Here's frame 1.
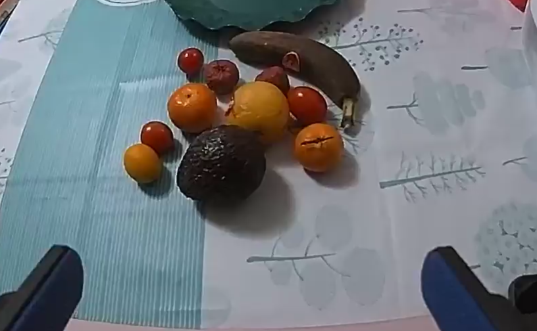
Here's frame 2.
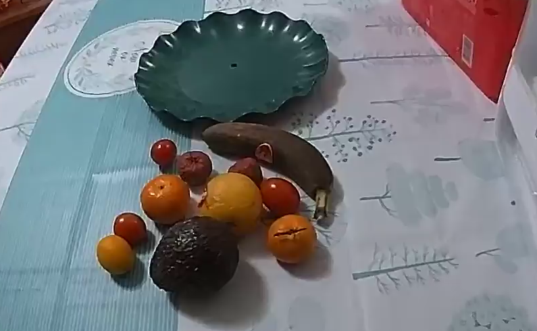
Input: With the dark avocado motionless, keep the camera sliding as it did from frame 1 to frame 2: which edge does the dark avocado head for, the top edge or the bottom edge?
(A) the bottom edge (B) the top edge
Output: A
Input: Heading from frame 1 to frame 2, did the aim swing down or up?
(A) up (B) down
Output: A
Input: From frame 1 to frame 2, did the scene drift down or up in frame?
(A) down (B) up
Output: A
